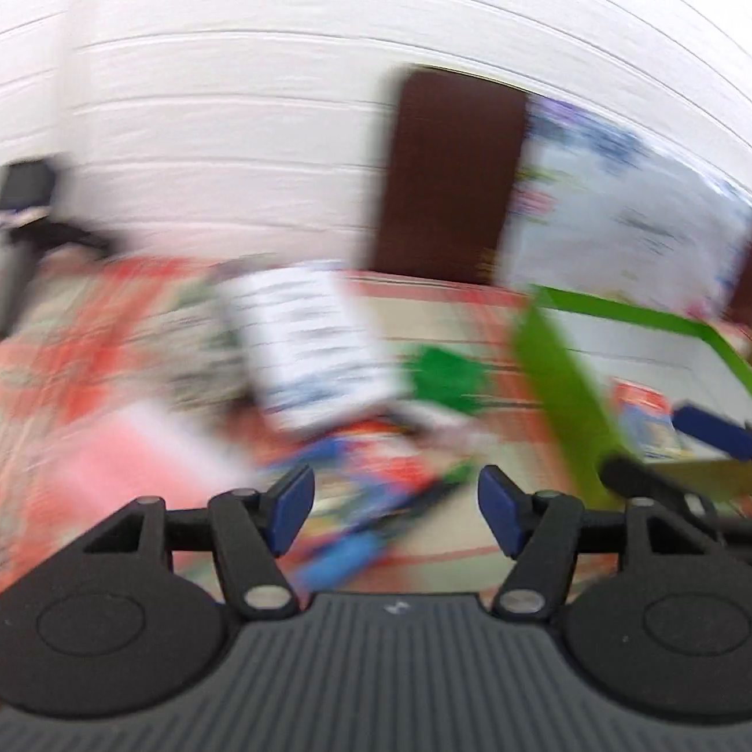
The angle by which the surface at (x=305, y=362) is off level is 24 degrees.
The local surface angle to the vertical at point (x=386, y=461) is 88 degrees.
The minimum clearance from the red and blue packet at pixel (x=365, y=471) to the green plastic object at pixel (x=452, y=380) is 31 millimetres.
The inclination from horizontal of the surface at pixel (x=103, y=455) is 1 degree.
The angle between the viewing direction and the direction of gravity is 51 degrees.
